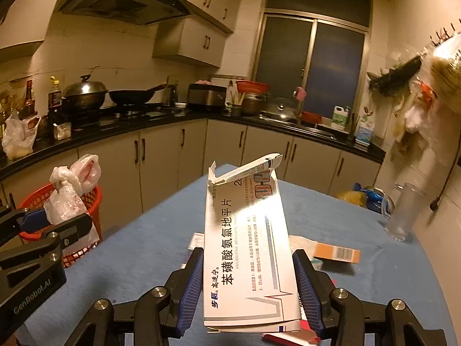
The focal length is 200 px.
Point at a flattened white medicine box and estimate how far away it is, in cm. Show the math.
Pixel: (248, 253)
Edge pixels: (204, 249), (288, 241)
Apparent span = √((288 − 204)² + (249 − 241)²) = 84 px
Actual span ≈ 5.0 cm
Depth = focal length × actual span / apparent span = 200 × 5.0 / 84 = 11.9 cm
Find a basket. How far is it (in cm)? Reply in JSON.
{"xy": [88, 202], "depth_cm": 34.8}
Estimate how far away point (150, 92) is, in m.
1.010
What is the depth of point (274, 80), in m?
1.839
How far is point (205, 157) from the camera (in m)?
1.741
